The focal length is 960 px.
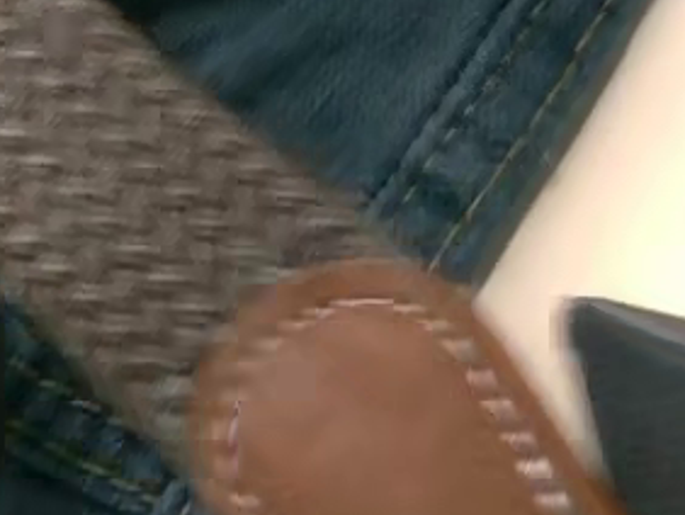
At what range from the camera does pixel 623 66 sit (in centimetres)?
11.8

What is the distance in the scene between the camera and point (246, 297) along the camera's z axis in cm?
9.7

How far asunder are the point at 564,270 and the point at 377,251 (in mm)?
23

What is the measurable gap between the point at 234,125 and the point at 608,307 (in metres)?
0.04

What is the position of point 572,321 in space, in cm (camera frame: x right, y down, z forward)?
(2.0, 0.6, 8.9)

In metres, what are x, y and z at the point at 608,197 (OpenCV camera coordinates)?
(0.030, -0.007, 0.112)

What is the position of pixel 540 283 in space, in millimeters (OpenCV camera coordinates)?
(22, 3, 110)

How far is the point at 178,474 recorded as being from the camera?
0.10m

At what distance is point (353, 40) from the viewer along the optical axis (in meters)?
0.11

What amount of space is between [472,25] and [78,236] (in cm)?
5.2

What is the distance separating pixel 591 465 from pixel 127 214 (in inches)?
1.98

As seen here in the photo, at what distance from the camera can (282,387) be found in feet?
0.30

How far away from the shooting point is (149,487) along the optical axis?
0.317 feet

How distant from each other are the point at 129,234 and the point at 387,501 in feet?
0.12

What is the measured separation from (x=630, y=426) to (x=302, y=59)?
0.06 metres

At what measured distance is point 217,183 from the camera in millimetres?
99

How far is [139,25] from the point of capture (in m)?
0.11

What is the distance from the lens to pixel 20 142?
0.10 meters
